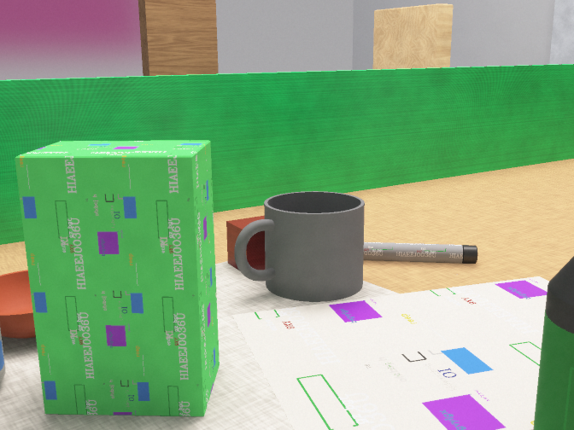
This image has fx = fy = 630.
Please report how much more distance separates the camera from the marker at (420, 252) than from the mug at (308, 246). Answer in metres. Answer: 0.104 metres
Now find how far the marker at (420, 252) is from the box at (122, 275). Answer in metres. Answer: 0.363 metres
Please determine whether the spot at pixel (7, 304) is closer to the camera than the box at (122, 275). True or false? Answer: false
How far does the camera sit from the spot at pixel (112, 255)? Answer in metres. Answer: 0.346 metres
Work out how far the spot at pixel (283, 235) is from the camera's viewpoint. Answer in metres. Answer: 0.536 metres
